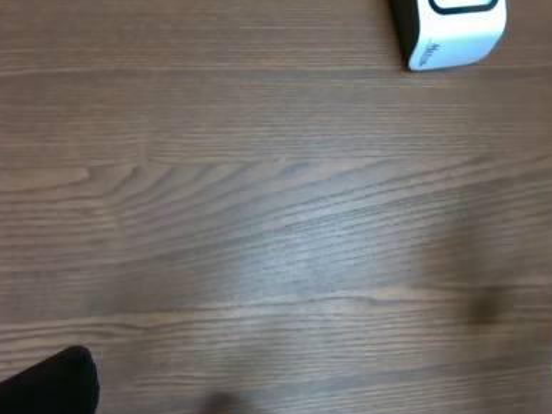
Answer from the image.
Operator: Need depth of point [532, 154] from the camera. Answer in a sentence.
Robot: Relative to the camera, point [532, 154] sits at a depth of 44.4 cm.
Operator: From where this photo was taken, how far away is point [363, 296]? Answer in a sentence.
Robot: The scene depth at point [363, 296] is 40.3 cm.
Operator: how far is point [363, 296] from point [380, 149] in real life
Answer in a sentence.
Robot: Point [380, 149] and point [363, 296] sit about 13.8 cm from each other.
